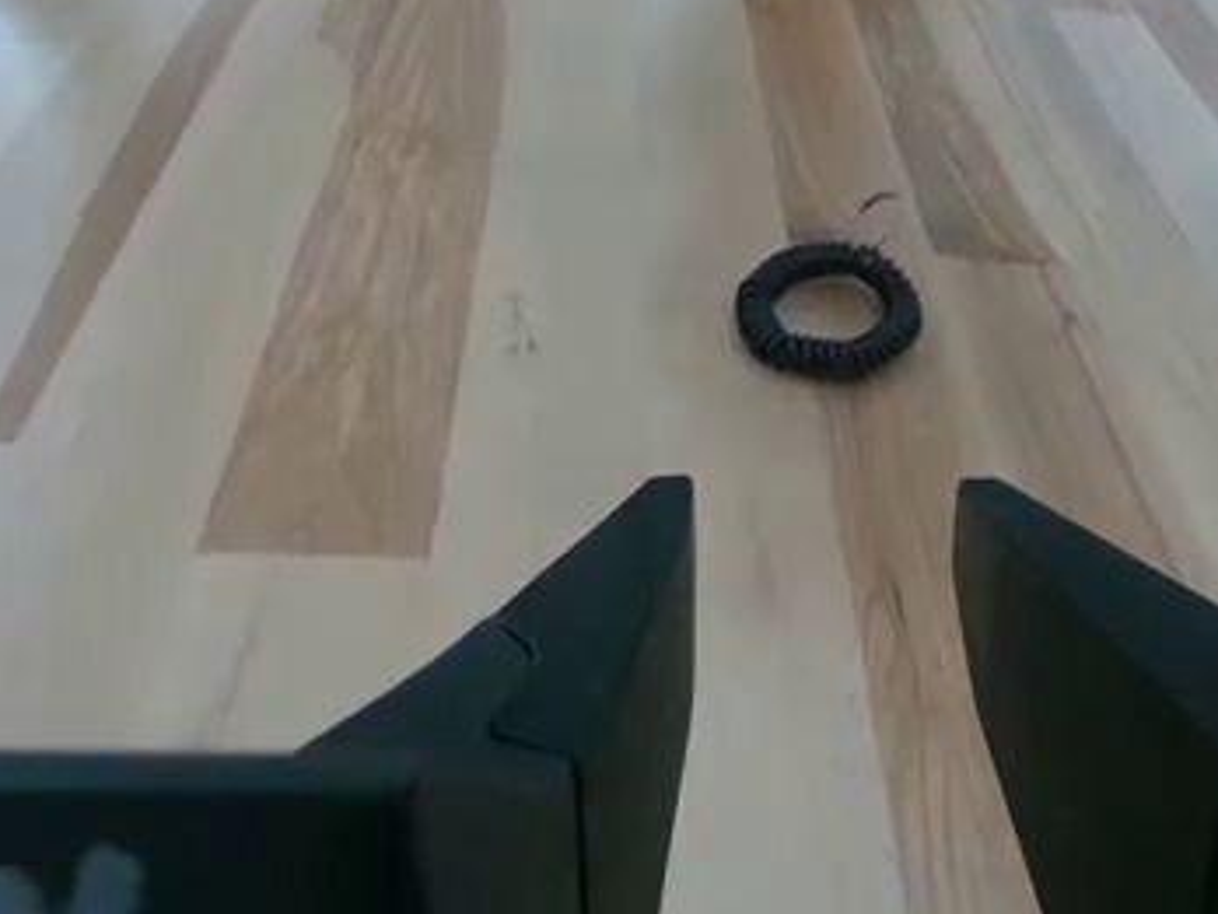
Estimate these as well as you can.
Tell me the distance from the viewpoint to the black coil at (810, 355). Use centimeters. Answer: Its depth is about 28.5 centimeters.
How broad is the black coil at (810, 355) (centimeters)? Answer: Something like 4.9 centimeters.
